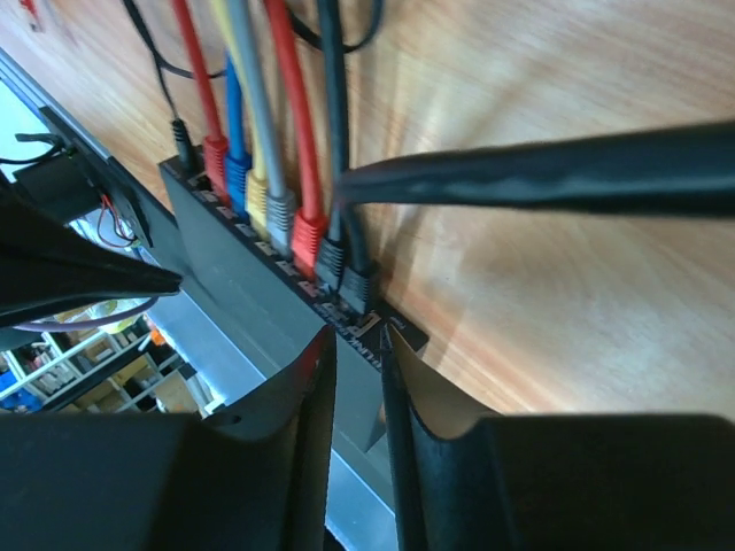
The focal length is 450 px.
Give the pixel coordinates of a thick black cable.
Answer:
(551, 172)

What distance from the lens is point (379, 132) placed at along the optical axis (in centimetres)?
13.2

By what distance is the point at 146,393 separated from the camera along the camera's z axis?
3976 millimetres

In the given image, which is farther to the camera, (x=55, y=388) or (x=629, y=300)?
(x=55, y=388)

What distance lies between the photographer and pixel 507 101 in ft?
0.319

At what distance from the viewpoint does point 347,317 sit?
0.585 ft

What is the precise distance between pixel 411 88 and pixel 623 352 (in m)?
0.086

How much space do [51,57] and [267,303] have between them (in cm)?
32.4

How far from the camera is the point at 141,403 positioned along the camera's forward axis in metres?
4.012

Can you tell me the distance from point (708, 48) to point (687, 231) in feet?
0.107

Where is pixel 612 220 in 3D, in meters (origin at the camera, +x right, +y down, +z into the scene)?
(0.054, -0.011, 0.094)

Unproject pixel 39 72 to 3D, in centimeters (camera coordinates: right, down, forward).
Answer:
(-31.5, -19.6, 42.8)

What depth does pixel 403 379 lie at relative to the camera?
96 millimetres

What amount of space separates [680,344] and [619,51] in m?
0.065

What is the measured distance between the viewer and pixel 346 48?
0.121 metres

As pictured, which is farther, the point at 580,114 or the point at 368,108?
the point at 368,108

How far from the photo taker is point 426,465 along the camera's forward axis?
0.156ft

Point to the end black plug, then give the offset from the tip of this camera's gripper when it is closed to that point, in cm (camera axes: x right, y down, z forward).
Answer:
(358, 287), offset (0.0, -1.5, 1.0)
